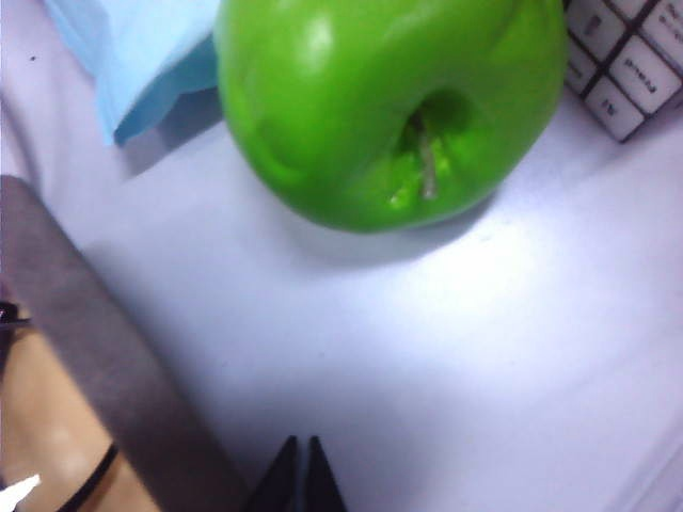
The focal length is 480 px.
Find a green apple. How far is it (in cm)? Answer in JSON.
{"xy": [395, 108], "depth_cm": 9.1}
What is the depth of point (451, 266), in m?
0.147
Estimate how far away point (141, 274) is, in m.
0.160
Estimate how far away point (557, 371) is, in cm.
13.7
